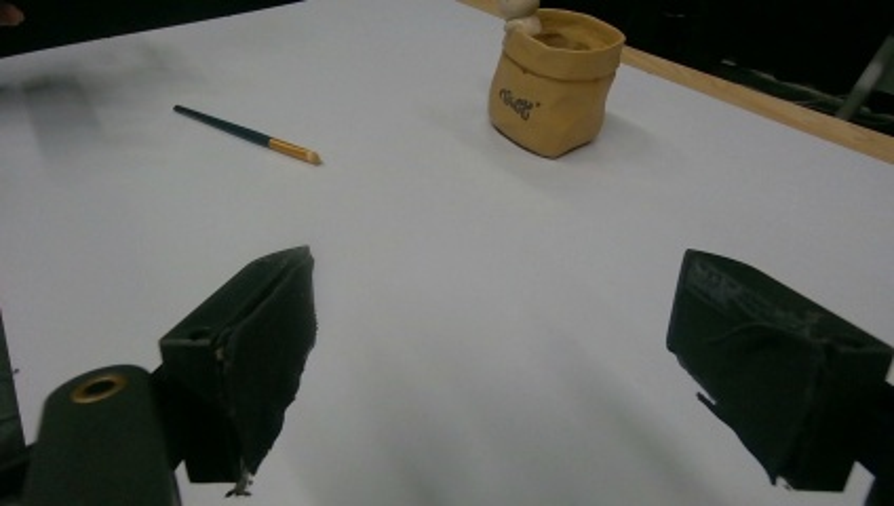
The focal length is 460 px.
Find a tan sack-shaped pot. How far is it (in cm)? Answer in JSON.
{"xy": [557, 66], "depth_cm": 27.9}
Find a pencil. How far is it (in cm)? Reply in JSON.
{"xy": [247, 133], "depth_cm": 33.7}
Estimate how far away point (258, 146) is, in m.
0.334
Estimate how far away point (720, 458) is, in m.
0.178
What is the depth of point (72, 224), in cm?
27.1
